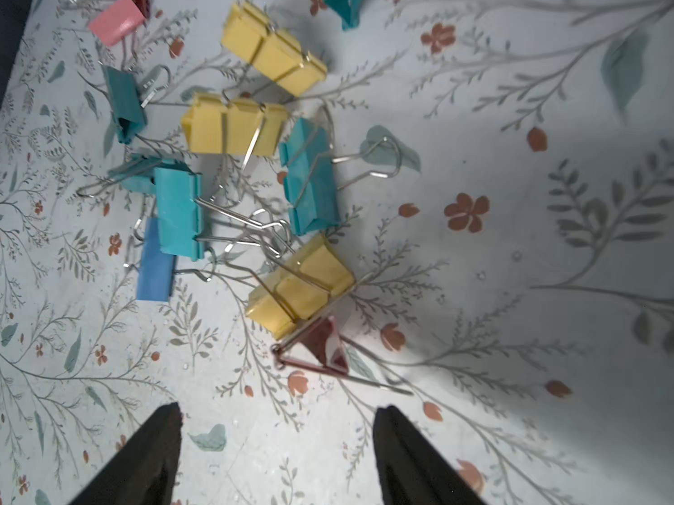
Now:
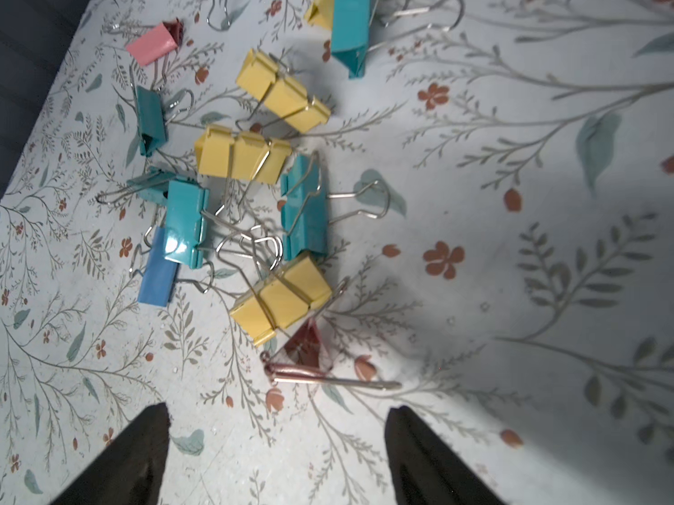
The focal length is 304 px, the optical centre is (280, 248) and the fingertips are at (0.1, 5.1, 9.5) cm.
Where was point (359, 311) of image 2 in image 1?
[380, 278]
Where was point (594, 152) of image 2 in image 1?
[622, 76]
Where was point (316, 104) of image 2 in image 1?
[312, 60]
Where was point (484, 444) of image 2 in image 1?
[530, 399]
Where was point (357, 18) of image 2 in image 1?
out of view
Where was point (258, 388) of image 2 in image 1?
[278, 373]
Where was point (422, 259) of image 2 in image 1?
[443, 214]
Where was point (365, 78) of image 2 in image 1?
[361, 27]
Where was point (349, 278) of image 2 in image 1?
[365, 245]
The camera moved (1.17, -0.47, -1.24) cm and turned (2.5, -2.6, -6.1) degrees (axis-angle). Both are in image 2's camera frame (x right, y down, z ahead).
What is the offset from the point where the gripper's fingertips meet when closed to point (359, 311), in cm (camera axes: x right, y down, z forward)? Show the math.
Same point in image 1: (380, 278)
Lens distortion: small
Without the rotation = (380, 278) rotated by (-2.5, 2.6, 6.1) degrees = (392, 303)
Parallax in x = 392 - 359 = 33 px
Pixels from centre = 392 - 280 = 112 px
Depth = (focal length * move right - pixels from centre * move ahead) / parallax = (304 * 1.17 - 112 * (-1.24)) / 33 = (355.68 - (-138.88)) / 33 = 494.56 / 33 = 15.0 cm
Right of the camera ~ 3.9 cm
Down from the camera ~ 2.9 cm
Offset = (right, down, depth) - fingertips = (3.9, 2.9, 15.0) - (0.1, 5.1, 9.5) = (3.8, -2.2, 5.5) cm
Would the fingertips close on that exact spot? no
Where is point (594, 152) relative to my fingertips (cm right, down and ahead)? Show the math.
Same point in image 1: (622, 76)
Lens distortion: small
Without the rotation = (622, 76) rotated by (-2.5, 2.6, 6.1) degrees = (664, 123)
Parallax in x = 664 - 594 = 70 px
Pixels from centre = 664 - 280 = 384 px
Depth = (focal length * move right - pixels from centre * move ahead) / parallax = (304 * 1.17 - 384 * (-1.24)) / 70 = (355.68 - (-476.16)) / 70 = 831.84 / 70 = 11.9 cm
Right of the camera ~ 12.4 cm
Down from the camera ~ -3.5 cm
Offset = (right, down, depth) - fingertips = (12.4, -3.5, 11.9) - (0.1, 5.1, 9.5) = (12.3, -8.6, 2.4) cm
Would the fingertips close on that exact spot? no
